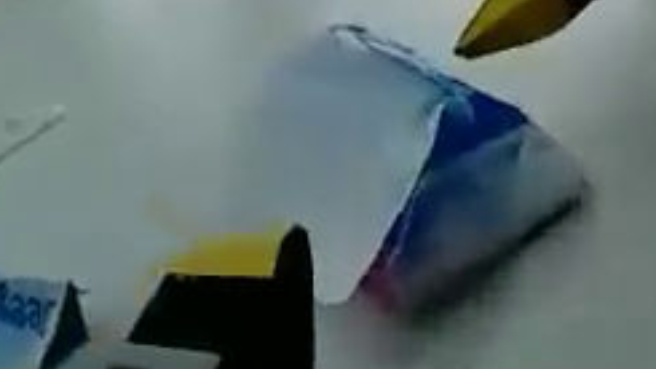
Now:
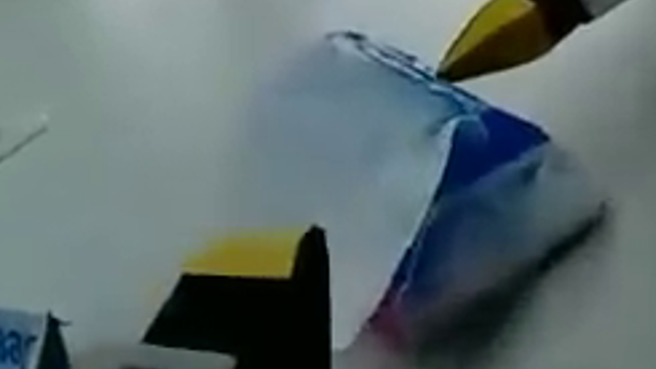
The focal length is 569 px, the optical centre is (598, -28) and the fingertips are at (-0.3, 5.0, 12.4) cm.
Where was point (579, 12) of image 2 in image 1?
out of view
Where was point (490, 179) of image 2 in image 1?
[475, 156]
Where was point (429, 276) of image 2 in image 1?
[420, 242]
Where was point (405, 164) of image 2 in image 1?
[398, 142]
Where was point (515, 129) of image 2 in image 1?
[498, 111]
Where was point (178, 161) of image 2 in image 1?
[186, 148]
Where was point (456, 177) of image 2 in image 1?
[443, 153]
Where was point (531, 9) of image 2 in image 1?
out of view
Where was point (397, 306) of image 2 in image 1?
[388, 269]
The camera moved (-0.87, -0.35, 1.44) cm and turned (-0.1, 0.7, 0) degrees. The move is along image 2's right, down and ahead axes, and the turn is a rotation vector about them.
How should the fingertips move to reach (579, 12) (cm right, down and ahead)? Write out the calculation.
Match in image 1: out of view, so can't triangulate
Depth by eye ≈ 24.2 cm
Right of the camera = (x - centre x) · depth / focal length = (579 - 598) · 24.2 / 569 = -0.8 cm
Down from the camera = (y - centre y) · depth / focal length = (12 - (-28)) · 24.2 / 569 = 1.7 cm
From the fingertips = (right, down, depth) - fingertips = (-0.8, 1.7, 24.2) - (-0.3, 5.0, 12.4) = (-0.5, -3.3, 11.8) cm
Would the fingertips close on that exact spot? no
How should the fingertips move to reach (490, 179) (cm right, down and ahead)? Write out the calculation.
Match in image 1: (475, 156)
Lens distortion: too large to triangulate
Depth by eye ≈ 16.6 cm
Right of the camera ≈ -3.3 cm
Down from the camera ≈ 6.5 cm
From the fingertips = (right, down, depth) - fingertips = (-3.3, 6.5, 16.6) - (-0.3, 5.0, 12.4) = (-3.0, 1.5, 4.2) cm
Would the fingertips close on that exact spot? no
